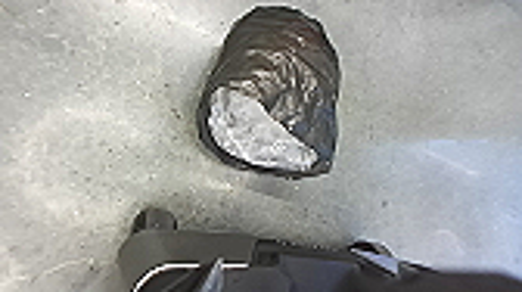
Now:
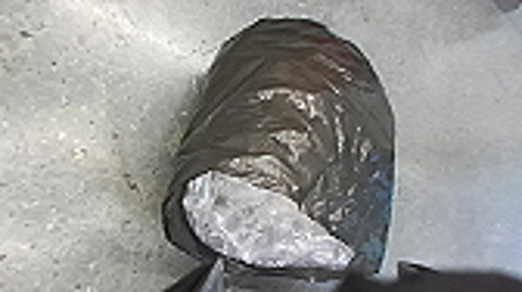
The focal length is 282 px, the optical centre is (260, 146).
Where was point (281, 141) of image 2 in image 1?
[257, 75]
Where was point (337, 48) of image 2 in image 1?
[301, 25]
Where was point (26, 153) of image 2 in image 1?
[119, 93]
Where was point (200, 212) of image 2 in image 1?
[219, 128]
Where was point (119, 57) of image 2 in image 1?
[168, 36]
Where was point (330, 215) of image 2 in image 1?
[288, 121]
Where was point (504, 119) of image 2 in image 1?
[483, 84]
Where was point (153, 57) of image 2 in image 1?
[188, 35]
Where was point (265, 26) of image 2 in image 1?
[258, 12]
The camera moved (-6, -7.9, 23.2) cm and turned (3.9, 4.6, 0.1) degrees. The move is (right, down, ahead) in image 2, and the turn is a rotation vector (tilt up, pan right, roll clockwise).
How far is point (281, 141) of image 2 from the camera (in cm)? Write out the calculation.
Same point in image 1: (257, 75)
Lens distortion: small
Without the rotation = (257, 75) rotated by (-3.9, -4.6, -0.1) degrees = (234, 95)
Disparity in x = 234 - 281 = -47 px
Pixels from centre = 234 - 260 = -26 px
Depth = (focal length * move right - pixels from centre * move ahead) / disparity = (282 * (-6) - (-26) * 23.2) / (-47) = (-1692 - (-603.2)) / (-47) = -1088.8 / (-47) = 23.2 cm
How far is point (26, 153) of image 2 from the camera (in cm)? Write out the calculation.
Same point in image 1: (119, 93)
Lens distortion: small
Without the rotation = (119, 93) rotated by (-3.9, -4.6, -0.1) degrees = (91, 111)
Disparity in x = 91 - 26 = 65 px
Pixels from centre = 91 - 260 = -169 px
Depth = (focal length * move right - pixels from centre * move ahead) / disparity = (282 * (-6) - (-169) * 23.2) / 65 = (-1692 - (-3920.8)) / 65 = 2228.8 / 65 = 34.3 cm
